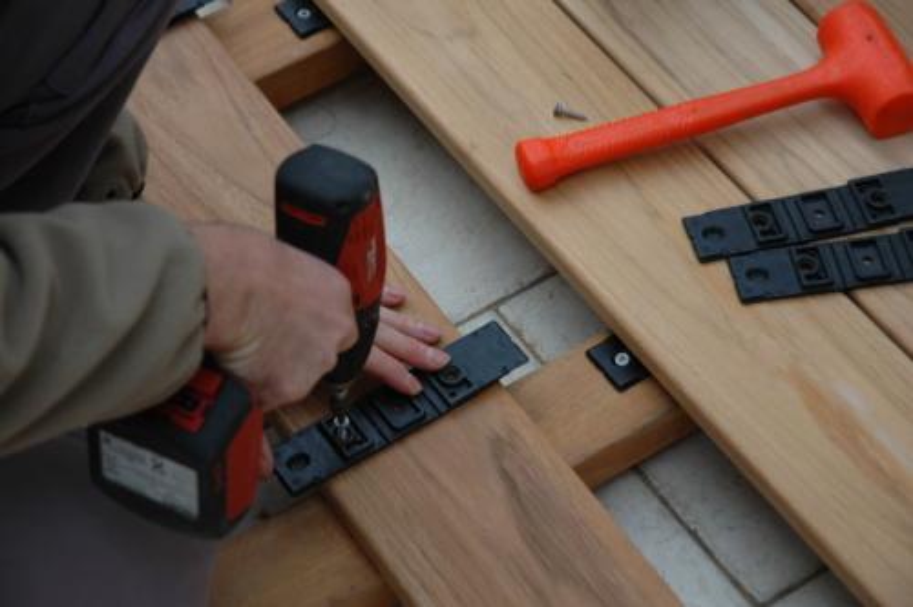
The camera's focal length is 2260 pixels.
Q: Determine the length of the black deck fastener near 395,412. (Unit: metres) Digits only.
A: 0.18
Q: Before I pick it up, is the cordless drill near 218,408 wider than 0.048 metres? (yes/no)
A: Yes
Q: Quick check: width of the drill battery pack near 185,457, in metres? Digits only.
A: 0.08
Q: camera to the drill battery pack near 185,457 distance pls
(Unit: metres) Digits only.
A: 1.23
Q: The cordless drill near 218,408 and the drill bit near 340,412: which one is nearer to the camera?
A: cordless drill
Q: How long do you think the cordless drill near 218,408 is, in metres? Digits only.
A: 0.23
